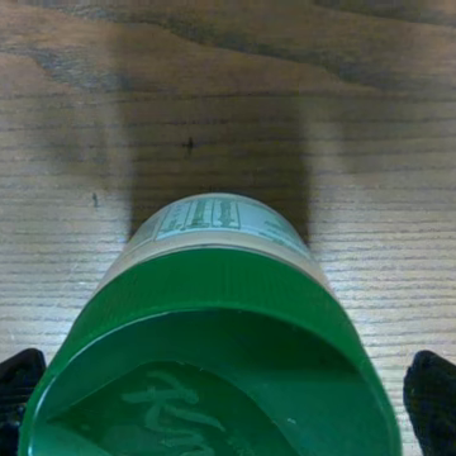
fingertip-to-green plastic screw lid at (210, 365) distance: 3 cm
